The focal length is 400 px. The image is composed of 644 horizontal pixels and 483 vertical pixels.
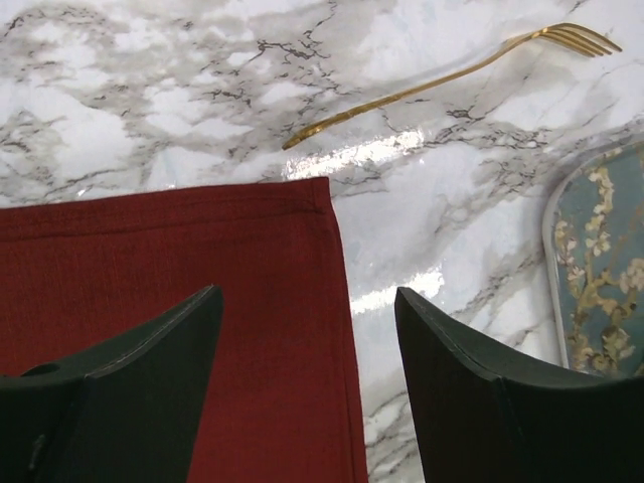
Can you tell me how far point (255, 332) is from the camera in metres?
0.220

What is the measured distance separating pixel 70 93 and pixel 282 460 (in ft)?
0.749

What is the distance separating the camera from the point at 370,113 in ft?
0.705

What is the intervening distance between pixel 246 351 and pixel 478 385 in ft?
0.560

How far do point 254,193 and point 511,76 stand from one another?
0.166m

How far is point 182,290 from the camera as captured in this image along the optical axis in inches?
8.16

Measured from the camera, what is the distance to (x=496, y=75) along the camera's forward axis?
0.228 metres

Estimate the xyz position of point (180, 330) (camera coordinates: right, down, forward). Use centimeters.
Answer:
(-3.9, 2.3, 10.5)

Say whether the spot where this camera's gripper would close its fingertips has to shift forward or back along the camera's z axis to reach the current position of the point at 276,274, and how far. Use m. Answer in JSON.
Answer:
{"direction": "forward", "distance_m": 0.068}

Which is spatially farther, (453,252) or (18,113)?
(453,252)

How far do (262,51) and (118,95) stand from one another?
7.2cm

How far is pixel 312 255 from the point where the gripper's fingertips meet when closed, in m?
0.073

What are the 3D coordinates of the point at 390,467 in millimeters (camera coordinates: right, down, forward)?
(44, 146, 258)

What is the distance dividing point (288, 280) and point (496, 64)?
0.567ft

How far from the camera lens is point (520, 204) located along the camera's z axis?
0.246m

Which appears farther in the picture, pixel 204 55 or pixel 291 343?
pixel 291 343

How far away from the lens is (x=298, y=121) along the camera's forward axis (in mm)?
207

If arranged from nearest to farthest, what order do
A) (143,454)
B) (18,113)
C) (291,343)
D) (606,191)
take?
(143,454) < (18,113) < (291,343) < (606,191)

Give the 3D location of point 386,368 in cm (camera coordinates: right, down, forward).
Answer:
(3.9, 7.6, 24.4)

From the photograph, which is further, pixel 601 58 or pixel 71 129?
pixel 601 58

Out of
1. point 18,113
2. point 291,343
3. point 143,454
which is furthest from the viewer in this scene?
point 291,343

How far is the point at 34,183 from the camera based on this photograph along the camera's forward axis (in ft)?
0.603

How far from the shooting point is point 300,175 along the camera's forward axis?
21.2cm

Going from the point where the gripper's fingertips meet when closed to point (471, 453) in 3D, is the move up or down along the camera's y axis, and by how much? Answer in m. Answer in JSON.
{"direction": "down", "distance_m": 0.021}

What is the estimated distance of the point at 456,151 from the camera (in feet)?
0.755

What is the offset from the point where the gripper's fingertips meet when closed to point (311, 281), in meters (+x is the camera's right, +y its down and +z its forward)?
(-0.001, 0.001, 0.074)

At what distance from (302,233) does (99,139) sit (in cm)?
11.0
